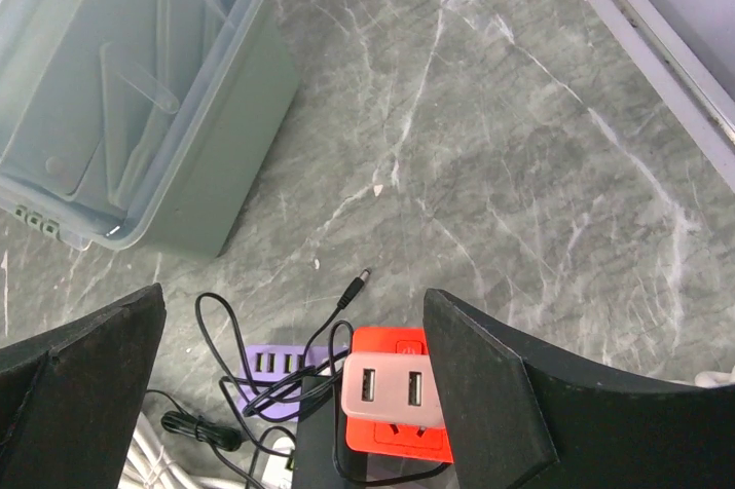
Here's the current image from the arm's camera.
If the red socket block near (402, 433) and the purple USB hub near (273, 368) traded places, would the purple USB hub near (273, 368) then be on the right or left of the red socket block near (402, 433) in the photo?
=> right
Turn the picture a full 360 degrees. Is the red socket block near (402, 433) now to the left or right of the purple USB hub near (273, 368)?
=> right
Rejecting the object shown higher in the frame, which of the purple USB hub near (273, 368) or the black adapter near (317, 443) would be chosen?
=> the black adapter
